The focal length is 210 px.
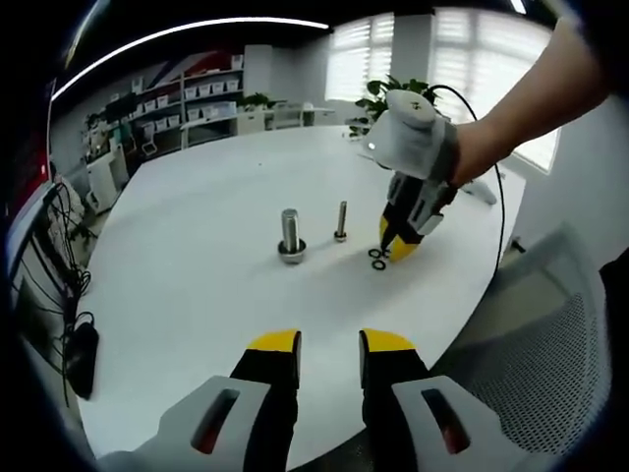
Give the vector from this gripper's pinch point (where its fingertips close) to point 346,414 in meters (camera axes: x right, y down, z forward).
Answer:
(0.019, 0.096, 0.004)

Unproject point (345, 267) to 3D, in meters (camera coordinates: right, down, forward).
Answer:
(0.024, 0.036, 0.264)

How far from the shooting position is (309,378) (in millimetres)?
155

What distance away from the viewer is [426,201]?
0.655ft

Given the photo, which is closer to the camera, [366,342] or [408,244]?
[366,342]

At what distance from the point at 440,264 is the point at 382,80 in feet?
11.085

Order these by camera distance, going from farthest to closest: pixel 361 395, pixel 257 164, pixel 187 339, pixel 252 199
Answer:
1. pixel 257 164
2. pixel 252 199
3. pixel 187 339
4. pixel 361 395

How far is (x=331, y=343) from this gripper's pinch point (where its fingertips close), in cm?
7.8

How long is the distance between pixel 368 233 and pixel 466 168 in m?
0.185

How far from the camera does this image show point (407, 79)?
2.088m

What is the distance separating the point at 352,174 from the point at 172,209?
0.441m

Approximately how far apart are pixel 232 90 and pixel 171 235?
4.851 meters

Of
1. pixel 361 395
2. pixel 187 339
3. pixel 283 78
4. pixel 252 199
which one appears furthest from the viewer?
pixel 283 78

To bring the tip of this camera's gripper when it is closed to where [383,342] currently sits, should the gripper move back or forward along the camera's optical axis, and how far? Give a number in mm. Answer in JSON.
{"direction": "back", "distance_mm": 36}

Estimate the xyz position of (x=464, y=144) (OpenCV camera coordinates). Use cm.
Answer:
(13.7, -9.6, 15.9)

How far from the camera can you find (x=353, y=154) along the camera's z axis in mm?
676

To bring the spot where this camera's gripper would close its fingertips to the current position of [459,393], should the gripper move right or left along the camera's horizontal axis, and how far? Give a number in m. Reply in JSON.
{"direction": "right", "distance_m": 0.047}

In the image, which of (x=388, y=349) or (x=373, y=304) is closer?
(x=388, y=349)

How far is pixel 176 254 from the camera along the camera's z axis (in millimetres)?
258

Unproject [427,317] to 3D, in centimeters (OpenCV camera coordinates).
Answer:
(11.5, 8.9, 20.8)

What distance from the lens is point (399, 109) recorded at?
0.422 ft

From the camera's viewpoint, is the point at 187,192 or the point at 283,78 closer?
the point at 187,192

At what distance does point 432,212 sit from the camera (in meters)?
0.197

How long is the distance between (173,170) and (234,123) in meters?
2.474

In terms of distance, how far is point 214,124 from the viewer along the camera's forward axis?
3.487 m

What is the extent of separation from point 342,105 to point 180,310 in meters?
4.058

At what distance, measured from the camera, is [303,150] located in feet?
2.225
